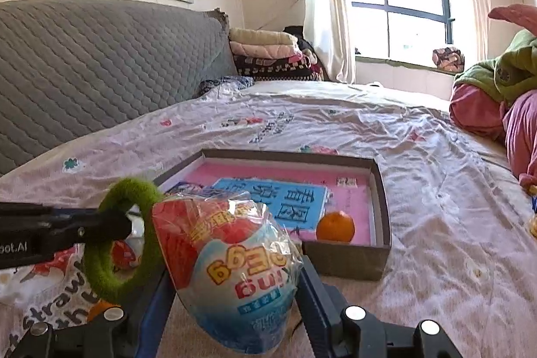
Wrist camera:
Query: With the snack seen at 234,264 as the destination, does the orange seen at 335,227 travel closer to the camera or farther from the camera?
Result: closer
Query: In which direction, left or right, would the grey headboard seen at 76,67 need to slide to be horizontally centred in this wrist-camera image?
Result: right
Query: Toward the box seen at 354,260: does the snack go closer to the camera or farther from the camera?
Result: farther
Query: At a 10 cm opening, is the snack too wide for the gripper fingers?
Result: No
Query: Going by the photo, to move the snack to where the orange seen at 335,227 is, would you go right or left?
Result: right
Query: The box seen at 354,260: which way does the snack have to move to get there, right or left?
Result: right
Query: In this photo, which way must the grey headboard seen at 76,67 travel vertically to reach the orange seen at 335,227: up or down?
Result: down
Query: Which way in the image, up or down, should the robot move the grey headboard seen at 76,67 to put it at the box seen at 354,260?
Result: down
